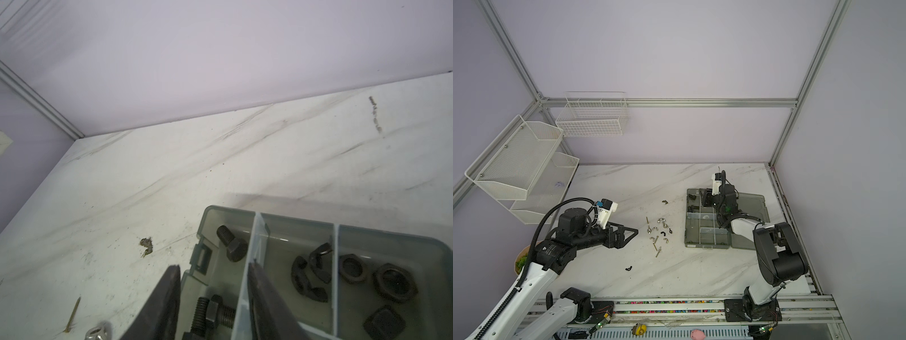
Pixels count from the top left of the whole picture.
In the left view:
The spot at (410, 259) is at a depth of 6.8 inches.
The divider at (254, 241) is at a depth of 6.9 inches.
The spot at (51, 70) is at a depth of 18.7 inches.
